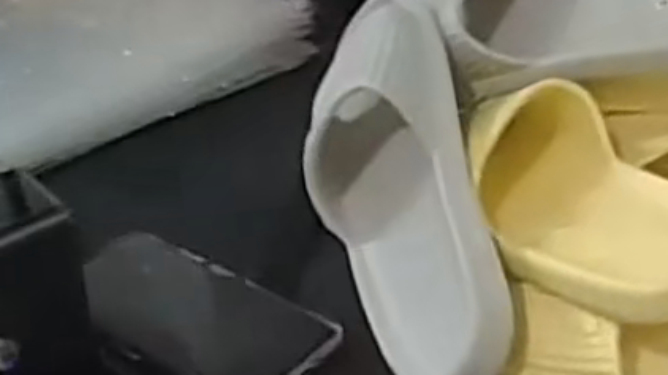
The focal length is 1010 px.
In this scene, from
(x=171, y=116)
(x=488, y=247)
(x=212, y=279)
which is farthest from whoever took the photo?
(x=171, y=116)

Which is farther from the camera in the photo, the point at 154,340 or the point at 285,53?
the point at 285,53

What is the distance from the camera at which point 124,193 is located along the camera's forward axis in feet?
2.217

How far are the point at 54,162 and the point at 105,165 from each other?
34 mm

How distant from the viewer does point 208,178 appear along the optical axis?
705 mm

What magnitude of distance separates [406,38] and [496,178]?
3.79 inches

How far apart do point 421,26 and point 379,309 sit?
6.70 inches

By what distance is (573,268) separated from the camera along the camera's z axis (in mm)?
498

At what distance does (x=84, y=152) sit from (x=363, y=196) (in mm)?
224

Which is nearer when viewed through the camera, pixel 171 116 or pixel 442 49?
pixel 442 49

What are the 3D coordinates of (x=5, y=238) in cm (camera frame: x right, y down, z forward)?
(-14.6, 2.3, 45.0)

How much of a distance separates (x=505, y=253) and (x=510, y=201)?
5.8 cm

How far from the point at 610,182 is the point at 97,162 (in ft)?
1.184

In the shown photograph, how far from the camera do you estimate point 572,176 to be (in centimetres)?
57.2

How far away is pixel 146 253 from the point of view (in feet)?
1.962

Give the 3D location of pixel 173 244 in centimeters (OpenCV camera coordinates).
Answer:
(-9.8, 3.5, 61.7)

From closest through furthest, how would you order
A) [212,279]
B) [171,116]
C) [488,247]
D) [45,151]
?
[488,247] → [212,279] → [45,151] → [171,116]

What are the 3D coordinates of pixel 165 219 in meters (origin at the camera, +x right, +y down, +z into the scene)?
(-0.109, 0.020, 0.654)

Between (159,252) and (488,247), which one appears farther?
(159,252)

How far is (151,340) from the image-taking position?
1.786ft

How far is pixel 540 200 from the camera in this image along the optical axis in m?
0.577

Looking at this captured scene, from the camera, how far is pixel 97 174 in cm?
69.7

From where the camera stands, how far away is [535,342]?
52.4 cm
